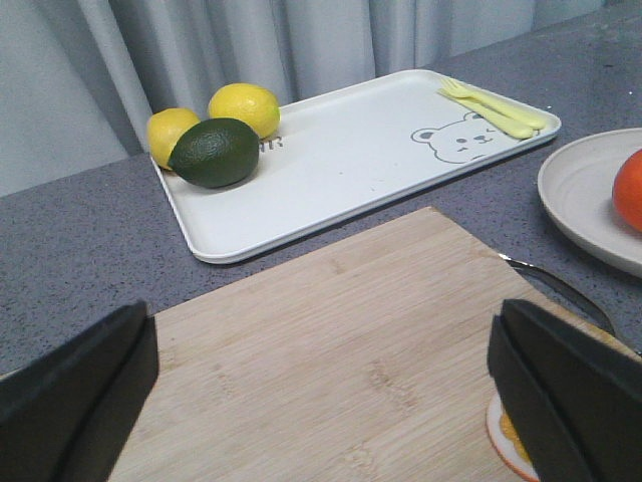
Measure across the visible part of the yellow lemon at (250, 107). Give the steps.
Physical size ≈ 7.4 cm
Edges: (216, 93), (279, 120)
Size in the image = √((279 - 216)² + (120 - 93)²) = 69 px
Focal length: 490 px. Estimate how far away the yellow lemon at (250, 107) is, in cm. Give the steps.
Depth = focal length × physical size / size in the image = 490 × 7.4 / 69 = 52.6 cm
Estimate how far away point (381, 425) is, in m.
0.239
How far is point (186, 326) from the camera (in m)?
0.313
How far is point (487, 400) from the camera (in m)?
0.243
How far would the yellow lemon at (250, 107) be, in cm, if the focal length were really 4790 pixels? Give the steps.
Depth = focal length × physical size / size in the image = 4790 × 7.4 / 69 = 513.7 cm
